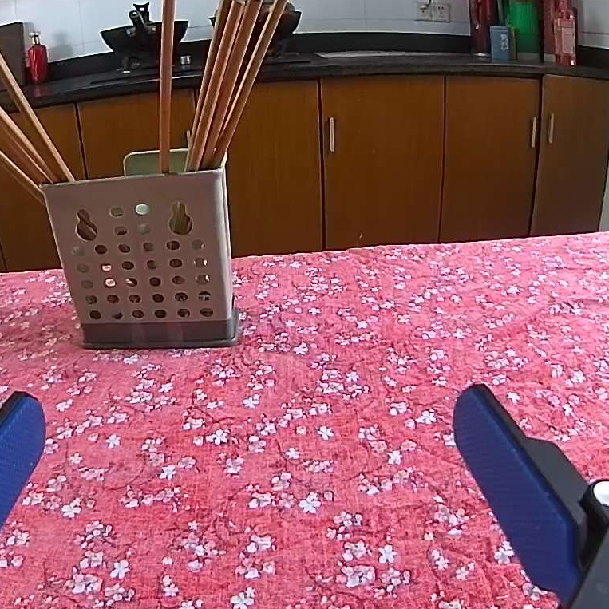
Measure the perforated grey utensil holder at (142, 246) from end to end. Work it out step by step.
Actual span ≈ 15.6 cm
Endpoints: (132, 155), (149, 347)
Apparent span = sqrt((149 - 132)^2 + (347 - 155)^2) = 193 px
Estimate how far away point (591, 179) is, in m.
1.58
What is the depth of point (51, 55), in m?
1.91
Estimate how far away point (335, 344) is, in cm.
38.0
